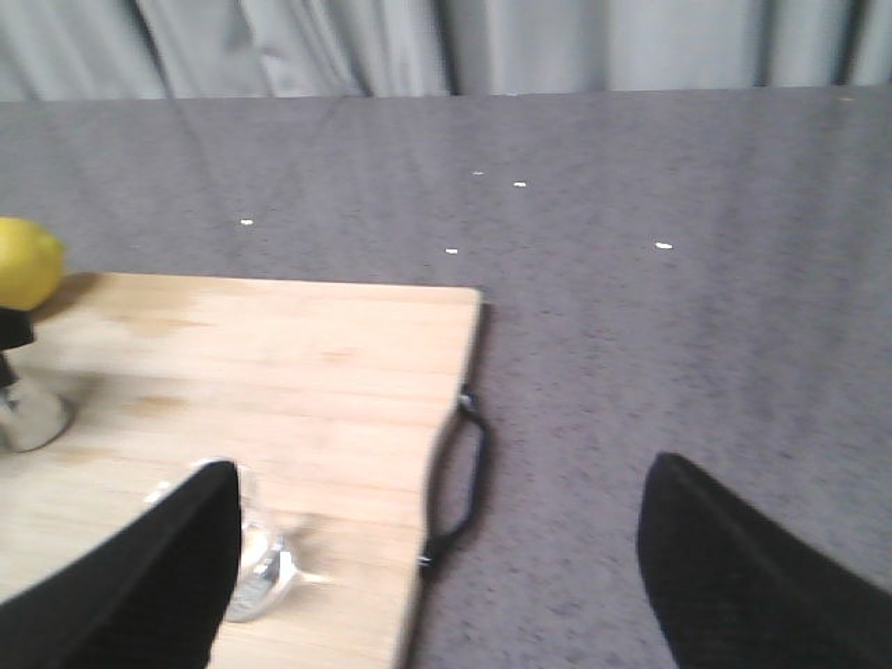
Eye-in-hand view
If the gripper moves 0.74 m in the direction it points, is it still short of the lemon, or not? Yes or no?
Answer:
no
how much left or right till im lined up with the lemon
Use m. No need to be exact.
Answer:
0.27 m to the left
